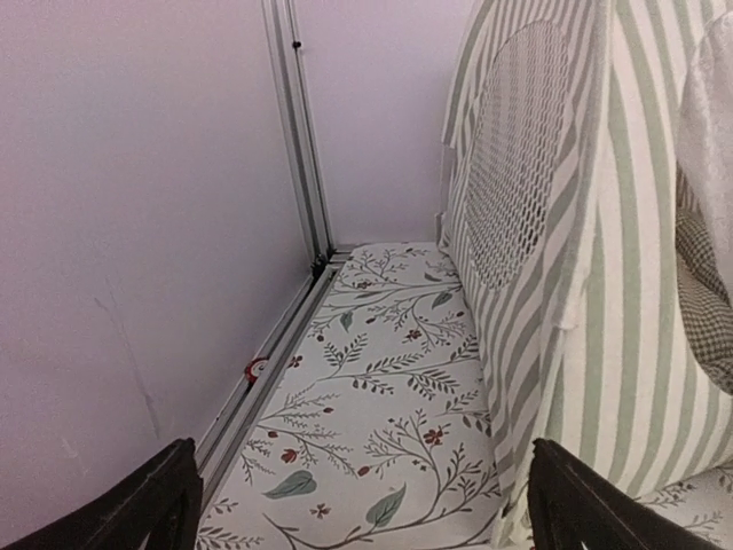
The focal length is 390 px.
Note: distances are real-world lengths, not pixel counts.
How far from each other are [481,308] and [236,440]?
0.199 metres

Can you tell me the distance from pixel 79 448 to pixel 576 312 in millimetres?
282

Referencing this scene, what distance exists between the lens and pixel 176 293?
298 mm

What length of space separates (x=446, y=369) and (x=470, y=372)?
19 millimetres

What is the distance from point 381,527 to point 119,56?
352mm

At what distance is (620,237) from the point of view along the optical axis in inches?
4.70

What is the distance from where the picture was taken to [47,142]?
0.171 metres

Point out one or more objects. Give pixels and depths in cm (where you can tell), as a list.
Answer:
- side mesh window [515,172]
- tent [596,287]: 12.3 cm
- checked cushion [704,309]

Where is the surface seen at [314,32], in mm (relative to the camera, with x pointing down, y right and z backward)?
(-301, -62, -433)

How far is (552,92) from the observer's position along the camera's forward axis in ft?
0.557

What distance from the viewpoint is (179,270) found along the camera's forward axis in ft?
0.989

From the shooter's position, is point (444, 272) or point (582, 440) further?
point (444, 272)

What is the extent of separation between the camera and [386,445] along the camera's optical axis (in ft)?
0.782

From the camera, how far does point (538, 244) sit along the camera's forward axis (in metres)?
0.177

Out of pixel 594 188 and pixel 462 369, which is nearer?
pixel 594 188

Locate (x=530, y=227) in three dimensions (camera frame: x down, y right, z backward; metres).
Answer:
(-0.022, 0.087, -0.190)

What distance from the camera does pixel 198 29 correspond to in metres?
0.295

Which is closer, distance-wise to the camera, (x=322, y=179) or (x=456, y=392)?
(x=456, y=392)
